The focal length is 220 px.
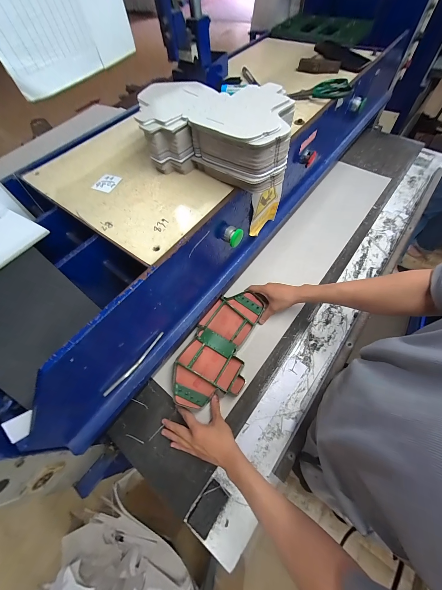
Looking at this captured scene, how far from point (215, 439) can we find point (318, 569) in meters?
0.221

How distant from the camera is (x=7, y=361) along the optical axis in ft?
1.054

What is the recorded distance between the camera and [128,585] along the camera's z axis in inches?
28.38

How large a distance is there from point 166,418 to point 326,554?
35.2 centimetres

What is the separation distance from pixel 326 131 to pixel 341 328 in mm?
697

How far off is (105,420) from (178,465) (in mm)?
194

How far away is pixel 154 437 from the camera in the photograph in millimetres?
510

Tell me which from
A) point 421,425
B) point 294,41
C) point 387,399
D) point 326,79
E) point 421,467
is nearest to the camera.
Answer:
point 421,467

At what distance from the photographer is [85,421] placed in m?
0.401

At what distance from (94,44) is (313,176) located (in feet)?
2.058

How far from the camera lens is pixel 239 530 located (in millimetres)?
452

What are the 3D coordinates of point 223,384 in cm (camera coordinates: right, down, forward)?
(0.5, 20.5, 51.5)

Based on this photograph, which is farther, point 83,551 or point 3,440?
point 83,551

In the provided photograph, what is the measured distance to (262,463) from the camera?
0.494m

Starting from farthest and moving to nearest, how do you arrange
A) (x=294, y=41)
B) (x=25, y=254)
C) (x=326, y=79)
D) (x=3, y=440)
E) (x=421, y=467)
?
(x=294, y=41) → (x=326, y=79) → (x=25, y=254) → (x=3, y=440) → (x=421, y=467)

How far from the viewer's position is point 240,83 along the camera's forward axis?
609 millimetres

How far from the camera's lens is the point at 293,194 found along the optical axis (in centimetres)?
65.6

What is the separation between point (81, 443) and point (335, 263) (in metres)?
0.770

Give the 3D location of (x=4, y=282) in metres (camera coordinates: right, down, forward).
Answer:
(-0.350, -0.021, 0.362)

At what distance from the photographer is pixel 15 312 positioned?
1.122ft

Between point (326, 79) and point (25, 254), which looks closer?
point (25, 254)

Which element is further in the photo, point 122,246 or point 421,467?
point 122,246

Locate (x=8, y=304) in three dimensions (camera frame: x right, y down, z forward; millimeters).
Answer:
(-327, 15, 345)
